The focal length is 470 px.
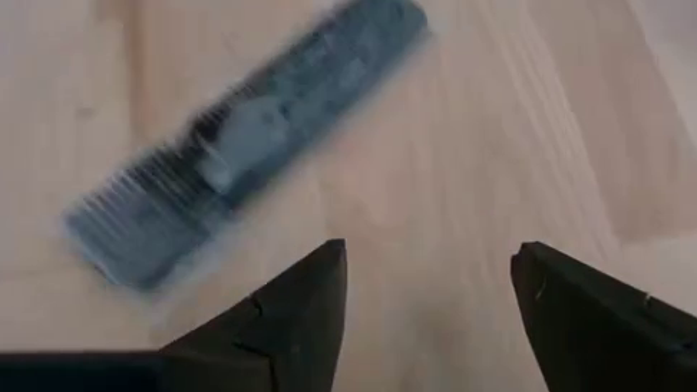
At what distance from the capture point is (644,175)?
15.9 centimetres

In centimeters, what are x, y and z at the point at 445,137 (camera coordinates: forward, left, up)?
(15.2, -3.2, 1.9)

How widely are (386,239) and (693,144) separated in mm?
127

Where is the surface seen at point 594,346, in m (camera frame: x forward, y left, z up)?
(0.072, -0.039, -0.024)

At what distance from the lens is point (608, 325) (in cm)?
6.7

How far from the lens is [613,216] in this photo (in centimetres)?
15.1

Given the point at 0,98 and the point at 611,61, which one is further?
the point at 611,61

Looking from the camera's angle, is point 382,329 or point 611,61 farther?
point 611,61

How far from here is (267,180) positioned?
0.14 meters

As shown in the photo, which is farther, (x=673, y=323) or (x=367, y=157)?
(x=367, y=157)

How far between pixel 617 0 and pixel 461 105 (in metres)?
0.10

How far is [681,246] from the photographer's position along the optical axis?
152 millimetres

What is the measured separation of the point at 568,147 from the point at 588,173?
1.1 cm

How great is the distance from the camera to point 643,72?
0.17 meters

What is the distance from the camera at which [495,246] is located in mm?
141

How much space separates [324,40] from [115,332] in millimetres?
105

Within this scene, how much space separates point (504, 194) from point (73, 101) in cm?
13.1

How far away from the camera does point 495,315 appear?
13.4 centimetres

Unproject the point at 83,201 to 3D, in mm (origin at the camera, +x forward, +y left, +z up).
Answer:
(128, 69, -1)

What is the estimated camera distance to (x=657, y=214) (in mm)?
154

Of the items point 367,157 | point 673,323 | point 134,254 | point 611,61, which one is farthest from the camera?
point 611,61

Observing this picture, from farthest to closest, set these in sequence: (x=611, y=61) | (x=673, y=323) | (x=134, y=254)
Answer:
(x=611, y=61), (x=134, y=254), (x=673, y=323)

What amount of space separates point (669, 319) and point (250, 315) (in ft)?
0.20
